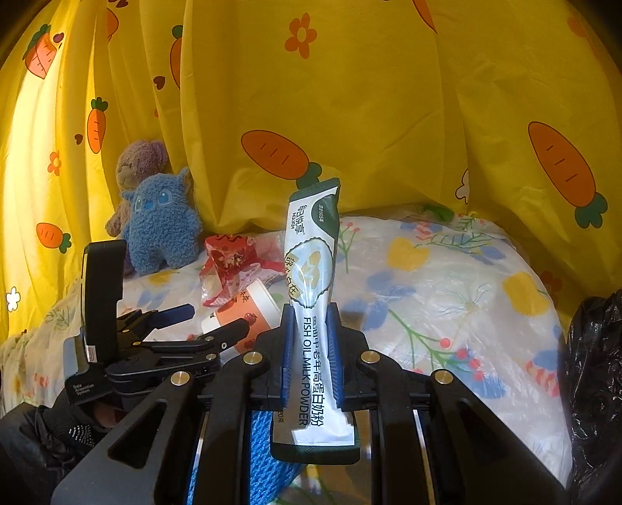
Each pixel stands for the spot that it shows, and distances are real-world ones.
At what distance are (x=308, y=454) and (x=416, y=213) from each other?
0.40 m

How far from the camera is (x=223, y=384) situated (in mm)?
64

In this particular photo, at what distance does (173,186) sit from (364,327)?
1.402 feet

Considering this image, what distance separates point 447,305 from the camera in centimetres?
23.8

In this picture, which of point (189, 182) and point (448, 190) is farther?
point (189, 182)

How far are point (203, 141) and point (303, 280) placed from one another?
0.33 metres

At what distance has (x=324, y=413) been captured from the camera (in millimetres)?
79

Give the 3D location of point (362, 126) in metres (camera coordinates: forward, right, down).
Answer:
(0.296, 0.074, -0.179)

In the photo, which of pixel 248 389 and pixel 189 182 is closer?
pixel 248 389

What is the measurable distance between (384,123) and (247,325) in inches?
11.54

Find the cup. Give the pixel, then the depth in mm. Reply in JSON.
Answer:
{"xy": [248, 310], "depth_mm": 216}

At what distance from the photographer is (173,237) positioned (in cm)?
41.0

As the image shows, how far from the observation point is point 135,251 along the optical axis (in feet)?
1.32

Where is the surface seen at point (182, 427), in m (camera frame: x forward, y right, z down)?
(0.048, -0.036, 0.050)

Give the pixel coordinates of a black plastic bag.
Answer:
[594,373]

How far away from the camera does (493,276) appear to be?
0.809 feet

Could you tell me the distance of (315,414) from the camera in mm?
79

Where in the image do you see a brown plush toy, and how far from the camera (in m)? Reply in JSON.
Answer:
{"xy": [136, 168], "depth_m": 0.460}

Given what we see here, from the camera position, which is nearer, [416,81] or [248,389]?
[248,389]

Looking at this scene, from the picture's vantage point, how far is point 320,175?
0.41 m
